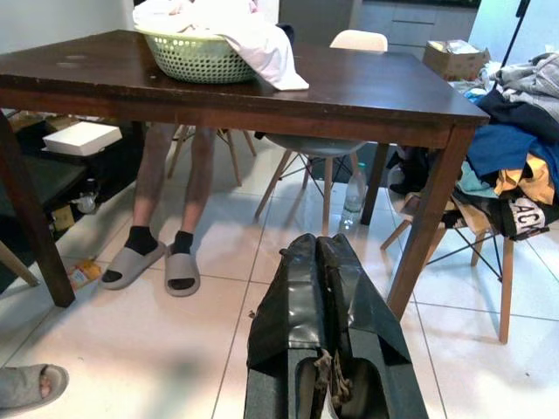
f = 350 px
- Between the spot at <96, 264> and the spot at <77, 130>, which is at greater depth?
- The spot at <77, 130>
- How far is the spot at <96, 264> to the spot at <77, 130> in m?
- Approximately 0.61 meters
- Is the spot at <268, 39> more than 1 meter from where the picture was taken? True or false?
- False
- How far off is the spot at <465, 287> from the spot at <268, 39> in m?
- Approximately 1.13 meters
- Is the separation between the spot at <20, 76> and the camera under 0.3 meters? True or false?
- False
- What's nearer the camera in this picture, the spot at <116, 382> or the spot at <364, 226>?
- The spot at <116, 382>
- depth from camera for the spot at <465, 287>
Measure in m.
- Approximately 1.31 meters
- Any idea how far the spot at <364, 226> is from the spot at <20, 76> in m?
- Approximately 1.27 meters
